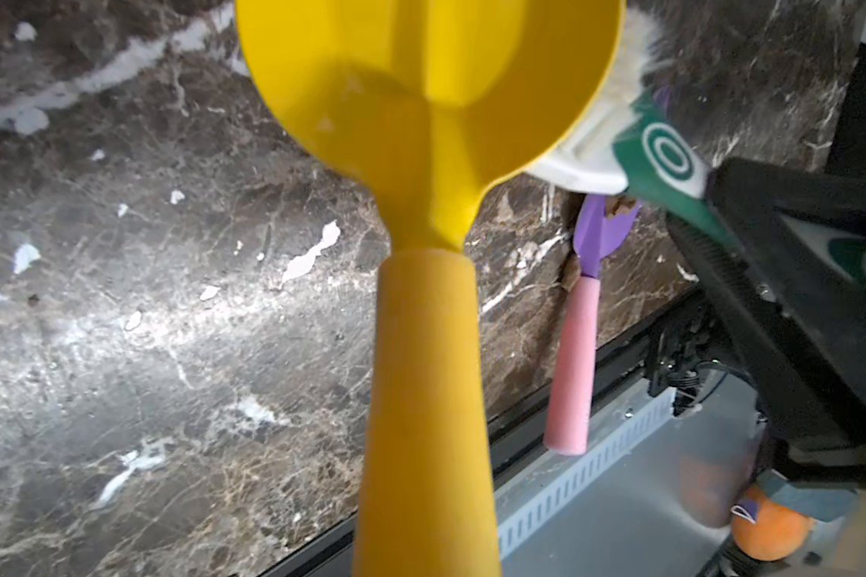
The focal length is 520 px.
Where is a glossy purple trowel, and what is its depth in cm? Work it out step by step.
Pixel: (603, 229)
Endpoints: (555, 451), (607, 216)
Apparent span = sqrt((607 - 555)**2 + (451 - 216)**2) = 241 px
Physical span ~ 14.2 cm
Depth = focal length * physical span / apparent span = 520 * 14.2 / 241 = 30.6 cm
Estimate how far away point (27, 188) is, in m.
0.146
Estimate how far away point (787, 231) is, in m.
0.132
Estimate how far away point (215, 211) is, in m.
0.180
